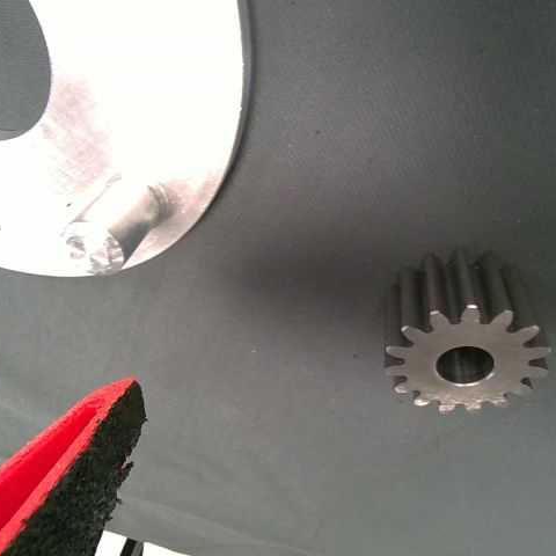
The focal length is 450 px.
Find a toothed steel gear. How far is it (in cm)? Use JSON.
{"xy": [467, 344], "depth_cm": 11.5}
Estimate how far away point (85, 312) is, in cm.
15.9
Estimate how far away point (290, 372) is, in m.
0.165
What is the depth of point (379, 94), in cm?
10.2
